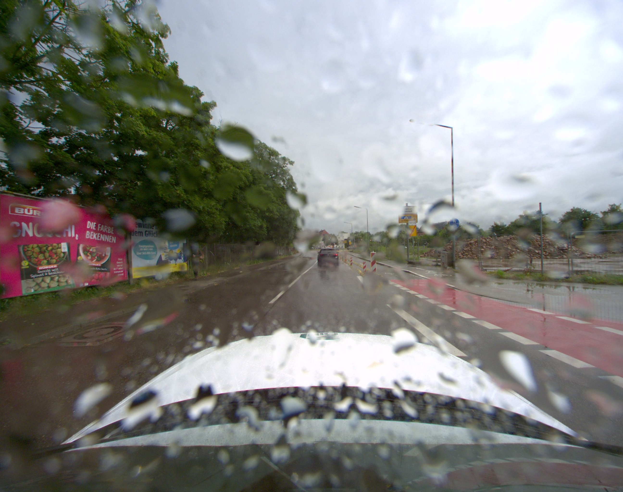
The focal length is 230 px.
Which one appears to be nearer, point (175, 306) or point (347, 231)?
point (175, 306)

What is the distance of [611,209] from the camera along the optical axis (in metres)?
73.6

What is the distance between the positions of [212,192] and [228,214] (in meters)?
3.87

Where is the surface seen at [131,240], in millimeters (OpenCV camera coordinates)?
(-7638, -151, 9649)

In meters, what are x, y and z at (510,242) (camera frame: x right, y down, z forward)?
(19.81, -0.26, 23.71)

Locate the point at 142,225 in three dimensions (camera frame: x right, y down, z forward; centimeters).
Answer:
(-762, -82, 1024)

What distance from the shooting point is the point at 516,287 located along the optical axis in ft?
27.8

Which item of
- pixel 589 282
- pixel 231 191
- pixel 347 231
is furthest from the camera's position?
pixel 347 231

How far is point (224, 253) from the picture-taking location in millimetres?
18158

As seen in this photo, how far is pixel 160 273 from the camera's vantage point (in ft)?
36.3

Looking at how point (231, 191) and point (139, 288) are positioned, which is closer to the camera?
point (139, 288)

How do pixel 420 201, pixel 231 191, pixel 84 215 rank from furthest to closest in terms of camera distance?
pixel 420 201
pixel 231 191
pixel 84 215

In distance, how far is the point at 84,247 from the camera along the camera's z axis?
777 centimetres

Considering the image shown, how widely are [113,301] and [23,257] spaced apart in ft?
7.95

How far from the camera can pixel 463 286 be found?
884 centimetres

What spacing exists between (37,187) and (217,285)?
6879 millimetres

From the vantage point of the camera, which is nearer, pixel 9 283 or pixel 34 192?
pixel 9 283

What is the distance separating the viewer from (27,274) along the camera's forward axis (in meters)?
6.20

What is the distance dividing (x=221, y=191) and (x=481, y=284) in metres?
13.0

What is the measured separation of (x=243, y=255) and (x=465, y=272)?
58.3 feet

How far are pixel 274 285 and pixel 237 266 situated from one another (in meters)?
10.1

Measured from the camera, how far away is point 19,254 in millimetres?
6072

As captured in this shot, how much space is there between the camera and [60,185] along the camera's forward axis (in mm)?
8522
